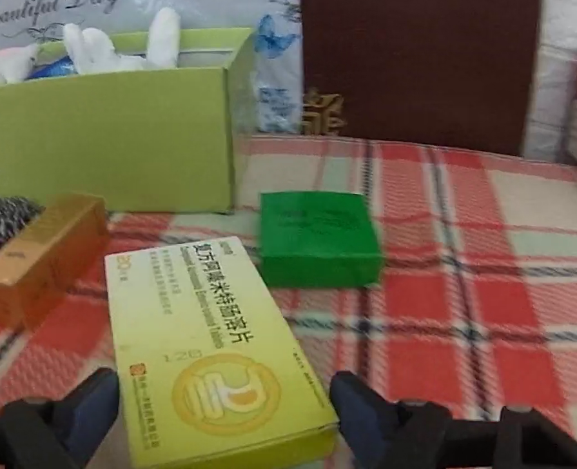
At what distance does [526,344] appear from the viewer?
198 millimetres

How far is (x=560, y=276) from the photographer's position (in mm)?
238

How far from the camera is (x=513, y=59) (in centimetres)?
36.0

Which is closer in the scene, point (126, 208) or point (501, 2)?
point (126, 208)

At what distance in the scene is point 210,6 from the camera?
0.365 m

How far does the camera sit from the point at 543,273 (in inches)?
9.45

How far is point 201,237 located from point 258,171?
8.7 centimetres

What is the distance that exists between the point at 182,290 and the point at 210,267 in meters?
0.015

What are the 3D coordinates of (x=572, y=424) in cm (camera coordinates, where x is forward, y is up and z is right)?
(16.0, -7.4, 11.9)

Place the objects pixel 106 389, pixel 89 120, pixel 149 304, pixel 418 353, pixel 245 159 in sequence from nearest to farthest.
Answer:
1. pixel 106 389
2. pixel 149 304
3. pixel 418 353
4. pixel 89 120
5. pixel 245 159

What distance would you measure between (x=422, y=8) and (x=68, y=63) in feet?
0.927

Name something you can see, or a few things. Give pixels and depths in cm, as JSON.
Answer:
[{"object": "yellow medicine box", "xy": [215, 353], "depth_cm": 13.8}]

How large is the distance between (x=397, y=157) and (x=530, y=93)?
150 mm

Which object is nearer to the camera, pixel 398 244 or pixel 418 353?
pixel 418 353

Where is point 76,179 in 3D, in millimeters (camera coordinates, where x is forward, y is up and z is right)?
(269, 35, -127)

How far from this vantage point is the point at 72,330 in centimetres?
19.5

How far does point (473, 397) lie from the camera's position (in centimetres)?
17.4

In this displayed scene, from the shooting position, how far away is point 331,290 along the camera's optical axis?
23.0cm
